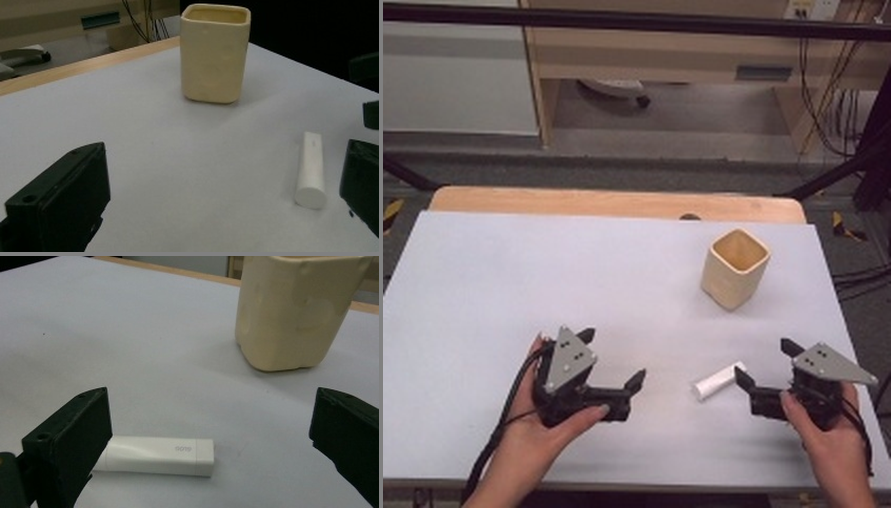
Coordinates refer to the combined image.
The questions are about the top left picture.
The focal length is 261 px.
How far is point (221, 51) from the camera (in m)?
0.31
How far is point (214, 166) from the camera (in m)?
0.27
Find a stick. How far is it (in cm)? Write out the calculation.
Pixel: (309, 169)
Edges: (298, 169), (323, 172)
Span in the image = √((323 - 298)² + (172 - 169)²) = 25 px
Actual span ≈ 2.2 cm
Depth = focal length × actual span / span in the image = 261 × 2.2 / 25 = 23.0 cm
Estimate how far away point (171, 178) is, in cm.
26.0
